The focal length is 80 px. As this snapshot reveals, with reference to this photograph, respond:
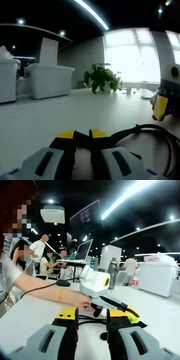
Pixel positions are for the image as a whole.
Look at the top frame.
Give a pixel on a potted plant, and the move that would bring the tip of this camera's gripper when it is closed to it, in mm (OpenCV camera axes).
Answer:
[102,76], offset (146, -188, 669)

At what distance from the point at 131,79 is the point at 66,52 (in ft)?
10.470

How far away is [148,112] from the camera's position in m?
0.244

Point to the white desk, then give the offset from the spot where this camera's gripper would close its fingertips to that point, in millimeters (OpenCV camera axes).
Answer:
[35,120], offset (-150, 39, 64)

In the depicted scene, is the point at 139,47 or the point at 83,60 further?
the point at 83,60

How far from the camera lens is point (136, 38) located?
5.706ft

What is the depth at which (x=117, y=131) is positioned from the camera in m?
0.158

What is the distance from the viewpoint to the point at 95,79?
82.3cm

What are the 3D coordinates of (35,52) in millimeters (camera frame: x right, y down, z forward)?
(-2205, -1588, 2414)

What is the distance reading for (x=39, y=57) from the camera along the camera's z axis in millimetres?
2118

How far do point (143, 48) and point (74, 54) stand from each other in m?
2.734

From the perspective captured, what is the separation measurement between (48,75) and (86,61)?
2545 millimetres

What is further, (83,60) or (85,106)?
(83,60)

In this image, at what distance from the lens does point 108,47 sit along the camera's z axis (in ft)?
7.695

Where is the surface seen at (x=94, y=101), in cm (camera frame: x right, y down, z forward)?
(2.7, 6.8, 45.1)

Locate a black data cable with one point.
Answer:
[148,131]

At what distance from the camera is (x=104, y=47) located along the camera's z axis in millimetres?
2400

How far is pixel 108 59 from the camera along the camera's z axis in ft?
7.781

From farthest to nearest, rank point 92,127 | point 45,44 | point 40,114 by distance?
point 45,44, point 40,114, point 92,127

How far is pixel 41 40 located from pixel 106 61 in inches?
98.71
